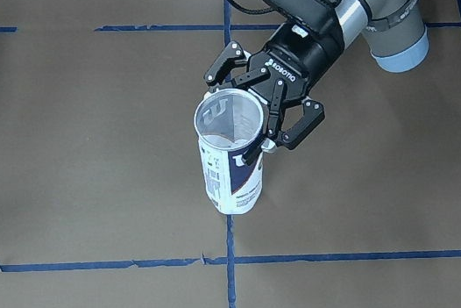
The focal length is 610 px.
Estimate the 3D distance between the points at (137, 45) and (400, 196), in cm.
48.0
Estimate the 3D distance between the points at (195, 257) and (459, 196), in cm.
39.3
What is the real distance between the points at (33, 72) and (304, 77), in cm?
48.6
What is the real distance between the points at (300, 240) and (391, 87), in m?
0.301
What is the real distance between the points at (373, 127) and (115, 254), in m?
0.426
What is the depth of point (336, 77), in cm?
96.6
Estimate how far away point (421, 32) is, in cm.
78.3
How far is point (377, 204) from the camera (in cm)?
88.0
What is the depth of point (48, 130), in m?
0.907
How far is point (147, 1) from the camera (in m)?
1.012
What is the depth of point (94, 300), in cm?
80.5
